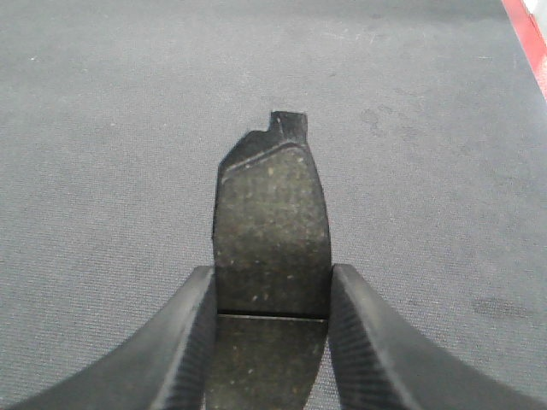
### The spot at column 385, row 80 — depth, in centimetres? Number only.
49.3

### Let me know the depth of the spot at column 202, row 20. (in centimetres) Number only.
58.6

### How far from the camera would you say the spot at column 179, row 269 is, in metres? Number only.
0.338

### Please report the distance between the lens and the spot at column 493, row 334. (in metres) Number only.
0.301

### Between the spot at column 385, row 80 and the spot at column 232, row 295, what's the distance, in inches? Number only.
16.9

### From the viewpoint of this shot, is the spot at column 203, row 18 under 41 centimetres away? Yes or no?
no

